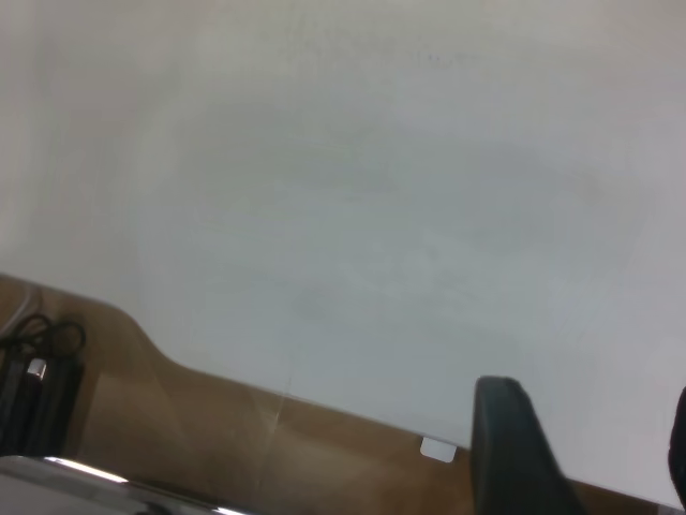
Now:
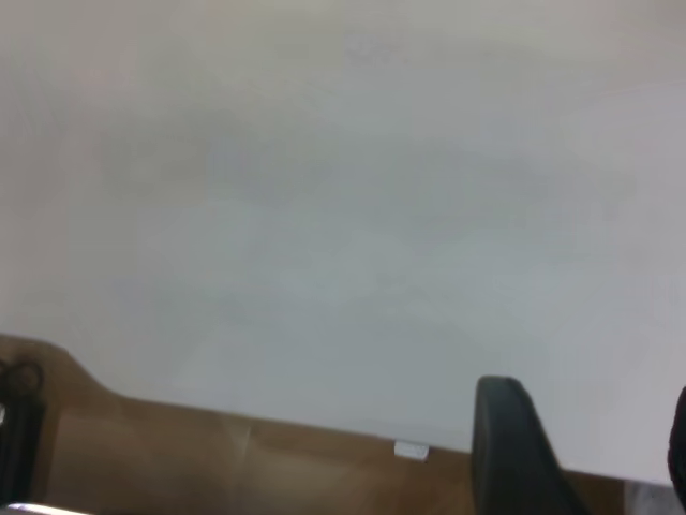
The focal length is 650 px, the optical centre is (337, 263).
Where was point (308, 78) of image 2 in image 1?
[390, 71]
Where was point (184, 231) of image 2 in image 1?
[254, 212]
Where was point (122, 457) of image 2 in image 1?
[154, 425]
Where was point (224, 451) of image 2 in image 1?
[253, 430]
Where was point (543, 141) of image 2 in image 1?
[625, 156]
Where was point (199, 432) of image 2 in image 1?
[231, 410]
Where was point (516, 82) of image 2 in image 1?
[602, 93]
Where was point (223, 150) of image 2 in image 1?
[299, 136]
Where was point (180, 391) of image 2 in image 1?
[237, 368]
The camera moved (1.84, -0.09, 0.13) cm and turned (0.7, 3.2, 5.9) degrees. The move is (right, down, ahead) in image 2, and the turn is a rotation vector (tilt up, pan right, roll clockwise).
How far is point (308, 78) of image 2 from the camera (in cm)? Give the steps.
Same point in image 1: (390, 71)
Lens distortion: small
Without the rotation = (390, 71) rotated by (-0.7, -3.2, -5.9) degrees = (334, 77)
Shift in x = 334 - 308 = 26 px
Pixels from centre = 334 - 337 = -3 px
Depth = (focal length * move right - pixels from centre * move ahead) / shift = (650 * 1.84 - (-3) * 0.13) / 26 = (1196 - (-0.39)) / 26 = 1196.39 / 26 = 46.0 cm
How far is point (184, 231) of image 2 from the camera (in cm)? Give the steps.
Same point in image 1: (254, 212)
Lens distortion: small
Without the rotation = (254, 212) rotated by (-0.7, -3.2, -5.9) degrees = (212, 230)
Shift in x = 212 - 184 = 28 px
Pixels from centre = 212 - 337 = -125 px
Depth = (focal length * move right - pixels from centre * move ahead) / shift = (650 * 1.84 - (-125) * 0.13) / 28 = (1196 - (-16.25)) / 28 = 1212.25 / 28 = 43.3 cm
